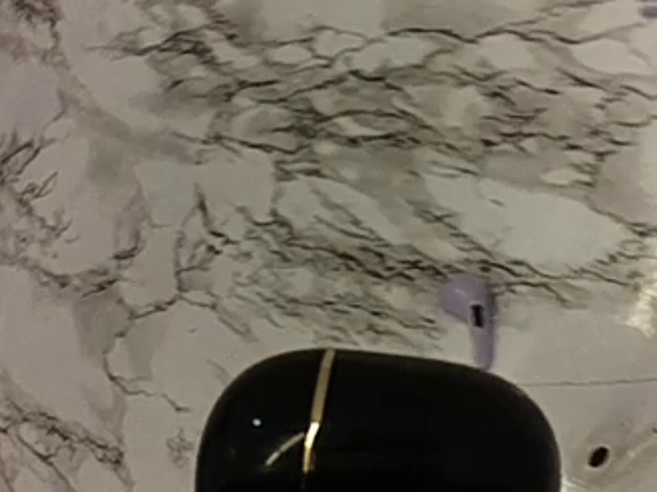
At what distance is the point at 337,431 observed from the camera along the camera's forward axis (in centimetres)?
7.5

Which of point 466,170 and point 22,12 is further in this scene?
point 22,12

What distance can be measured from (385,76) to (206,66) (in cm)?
9.3

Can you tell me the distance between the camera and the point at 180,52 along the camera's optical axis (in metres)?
0.317

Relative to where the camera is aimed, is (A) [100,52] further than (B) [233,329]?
Yes

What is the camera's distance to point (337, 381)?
0.257ft

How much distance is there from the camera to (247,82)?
0.295 metres

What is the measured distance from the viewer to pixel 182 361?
0.970ft

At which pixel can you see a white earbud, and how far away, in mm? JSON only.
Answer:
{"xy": [612, 453], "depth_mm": 208}

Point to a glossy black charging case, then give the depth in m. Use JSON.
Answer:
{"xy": [377, 489], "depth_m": 0.074}

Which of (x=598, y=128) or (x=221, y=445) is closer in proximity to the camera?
(x=221, y=445)

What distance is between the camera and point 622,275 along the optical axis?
213 mm

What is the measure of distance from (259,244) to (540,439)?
0.212 metres

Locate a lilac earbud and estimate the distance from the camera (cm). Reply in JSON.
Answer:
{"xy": [474, 309], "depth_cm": 23.1}

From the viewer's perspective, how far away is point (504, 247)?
23.3 centimetres

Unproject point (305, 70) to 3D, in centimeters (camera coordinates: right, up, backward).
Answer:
(-1.0, 7.3, -28.1)

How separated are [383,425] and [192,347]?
9.02 inches

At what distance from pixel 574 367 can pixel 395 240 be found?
80 mm

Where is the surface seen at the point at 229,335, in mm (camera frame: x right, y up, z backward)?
(-41, -38, -285)

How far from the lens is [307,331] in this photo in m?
0.268
